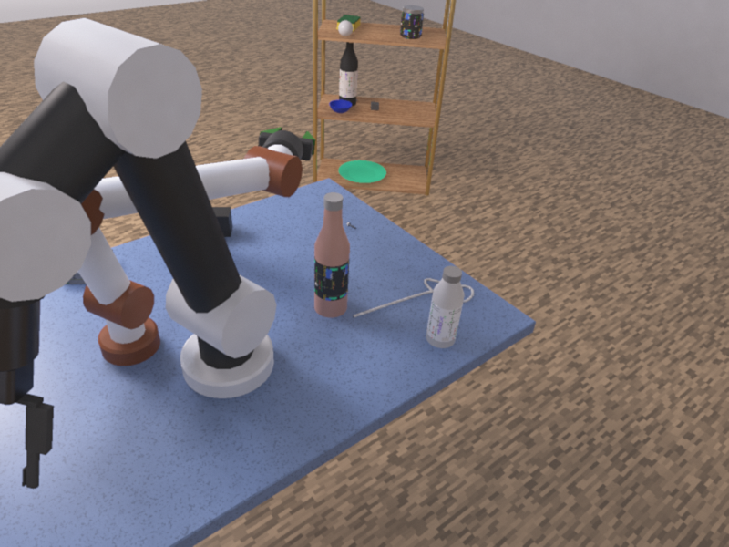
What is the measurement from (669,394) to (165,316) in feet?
4.882

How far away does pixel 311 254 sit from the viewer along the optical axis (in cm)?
119.3

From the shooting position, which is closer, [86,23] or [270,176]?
[86,23]

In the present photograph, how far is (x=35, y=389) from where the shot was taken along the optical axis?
2.887 ft

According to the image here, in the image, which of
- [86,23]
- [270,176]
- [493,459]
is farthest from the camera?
[493,459]

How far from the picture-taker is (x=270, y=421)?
85.7 cm

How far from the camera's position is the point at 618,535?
138.3 centimetres

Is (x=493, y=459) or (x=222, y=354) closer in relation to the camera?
(x=222, y=354)

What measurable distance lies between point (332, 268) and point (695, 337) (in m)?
1.543

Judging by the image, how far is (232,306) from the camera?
79.4 centimetres

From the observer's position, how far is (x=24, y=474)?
2.132 feet

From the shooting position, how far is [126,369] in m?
0.921

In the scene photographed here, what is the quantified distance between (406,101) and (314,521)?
1874 mm

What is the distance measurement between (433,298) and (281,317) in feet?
0.907

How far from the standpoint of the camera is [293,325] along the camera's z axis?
1024mm

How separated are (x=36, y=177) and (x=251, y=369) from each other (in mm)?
450

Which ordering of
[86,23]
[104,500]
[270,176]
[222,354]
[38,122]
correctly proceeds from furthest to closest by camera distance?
[270,176] → [222,354] → [104,500] → [86,23] → [38,122]

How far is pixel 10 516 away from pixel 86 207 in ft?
1.296

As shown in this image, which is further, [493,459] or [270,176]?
[493,459]

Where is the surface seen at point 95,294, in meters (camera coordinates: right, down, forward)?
(-0.394, 0.031, 0.850)

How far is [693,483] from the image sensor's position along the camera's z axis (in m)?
1.507

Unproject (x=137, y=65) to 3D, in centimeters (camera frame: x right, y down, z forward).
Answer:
(-20.6, -18.9, 52.8)

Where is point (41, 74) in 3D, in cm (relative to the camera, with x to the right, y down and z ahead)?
(-31.5, -19.4, 56.6)
